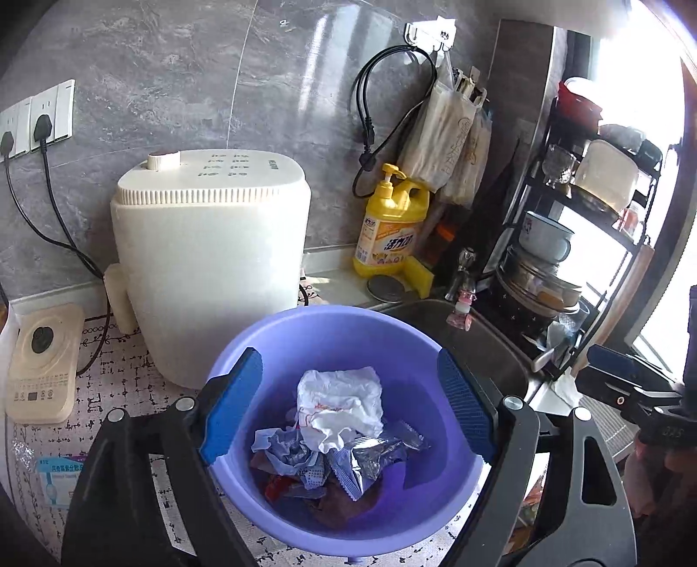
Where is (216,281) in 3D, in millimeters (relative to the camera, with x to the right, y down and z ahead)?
(-111, 2, 206)

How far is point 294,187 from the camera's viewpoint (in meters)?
0.212

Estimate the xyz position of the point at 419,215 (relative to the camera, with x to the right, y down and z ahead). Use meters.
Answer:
(0.150, -0.135, 0.539)

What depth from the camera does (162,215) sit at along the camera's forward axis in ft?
0.514

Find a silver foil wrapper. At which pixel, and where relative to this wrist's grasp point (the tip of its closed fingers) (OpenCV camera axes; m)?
(375, 462), offset (0.023, 0.116, 0.052)

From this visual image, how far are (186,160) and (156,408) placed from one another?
0.976ft

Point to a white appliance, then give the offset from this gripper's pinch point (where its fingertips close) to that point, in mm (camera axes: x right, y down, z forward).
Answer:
(209, 262), offset (-110, -49, 63)

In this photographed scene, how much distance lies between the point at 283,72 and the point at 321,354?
39.6cm

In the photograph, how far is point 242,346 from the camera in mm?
176

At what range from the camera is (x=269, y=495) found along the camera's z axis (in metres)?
0.185

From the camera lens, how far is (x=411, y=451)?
21.0 centimetres

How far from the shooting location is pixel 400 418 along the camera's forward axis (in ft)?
0.795

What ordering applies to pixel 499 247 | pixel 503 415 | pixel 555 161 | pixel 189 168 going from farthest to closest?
pixel 499 247, pixel 555 161, pixel 189 168, pixel 503 415

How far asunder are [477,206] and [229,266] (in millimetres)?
586

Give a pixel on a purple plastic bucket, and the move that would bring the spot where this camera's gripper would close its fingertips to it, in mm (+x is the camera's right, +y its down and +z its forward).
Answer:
(349, 332), offset (1, 12, 107)

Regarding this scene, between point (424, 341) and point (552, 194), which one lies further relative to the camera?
point (552, 194)

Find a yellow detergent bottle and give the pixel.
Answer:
(392,227)

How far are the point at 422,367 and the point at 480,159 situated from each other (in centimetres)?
51.2

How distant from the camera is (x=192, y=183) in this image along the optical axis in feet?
0.564

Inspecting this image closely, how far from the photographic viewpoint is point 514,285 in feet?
1.629

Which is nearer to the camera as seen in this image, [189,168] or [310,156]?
[189,168]
